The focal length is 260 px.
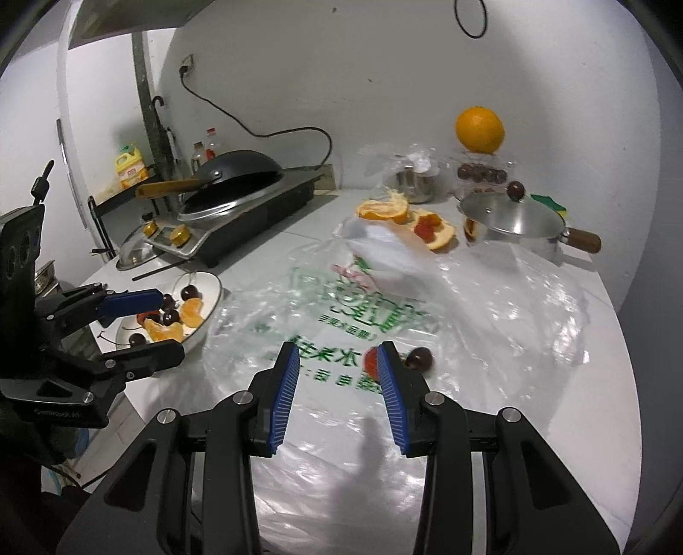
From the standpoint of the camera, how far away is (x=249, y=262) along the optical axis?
1.466ft

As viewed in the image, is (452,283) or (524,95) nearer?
(452,283)

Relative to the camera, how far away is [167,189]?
40.3cm

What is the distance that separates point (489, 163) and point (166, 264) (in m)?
0.723

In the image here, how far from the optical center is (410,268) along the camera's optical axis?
0.789ft

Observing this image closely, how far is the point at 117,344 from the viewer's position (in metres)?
0.257

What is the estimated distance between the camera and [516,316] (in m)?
0.154

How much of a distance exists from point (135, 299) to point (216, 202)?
1.232 ft

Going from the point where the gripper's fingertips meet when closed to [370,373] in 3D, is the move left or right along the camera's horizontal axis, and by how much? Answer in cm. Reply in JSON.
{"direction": "right", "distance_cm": 2.7}

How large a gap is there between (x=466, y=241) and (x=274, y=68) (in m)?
0.720

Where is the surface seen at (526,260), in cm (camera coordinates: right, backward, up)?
(11.2, -12.7, 1.1)

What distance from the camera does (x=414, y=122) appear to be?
533mm

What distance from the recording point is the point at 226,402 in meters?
0.074

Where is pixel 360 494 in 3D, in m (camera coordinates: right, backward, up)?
(0.015, -0.137, -0.149)

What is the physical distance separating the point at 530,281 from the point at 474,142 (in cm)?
37.6

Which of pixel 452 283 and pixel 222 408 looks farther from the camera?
pixel 452 283

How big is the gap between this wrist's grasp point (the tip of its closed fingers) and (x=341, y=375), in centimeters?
11.5

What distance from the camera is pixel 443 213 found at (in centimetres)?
49.7

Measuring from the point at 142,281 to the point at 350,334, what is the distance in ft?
1.658

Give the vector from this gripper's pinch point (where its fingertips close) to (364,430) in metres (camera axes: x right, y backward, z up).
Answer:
(0.020, -0.053, -0.083)

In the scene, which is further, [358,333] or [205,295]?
[205,295]

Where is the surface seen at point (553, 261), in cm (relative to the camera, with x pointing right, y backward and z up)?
(33.4, -30.5, 2.8)

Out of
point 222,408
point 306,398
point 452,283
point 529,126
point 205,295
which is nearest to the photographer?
point 222,408

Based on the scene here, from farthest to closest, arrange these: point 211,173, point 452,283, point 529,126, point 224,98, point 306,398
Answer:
point 224,98
point 211,173
point 529,126
point 306,398
point 452,283

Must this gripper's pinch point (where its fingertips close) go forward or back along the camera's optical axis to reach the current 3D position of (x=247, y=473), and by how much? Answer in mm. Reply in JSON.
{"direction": "back", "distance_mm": 80}

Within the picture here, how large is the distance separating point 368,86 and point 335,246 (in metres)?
0.518

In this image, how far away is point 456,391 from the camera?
0.183 metres
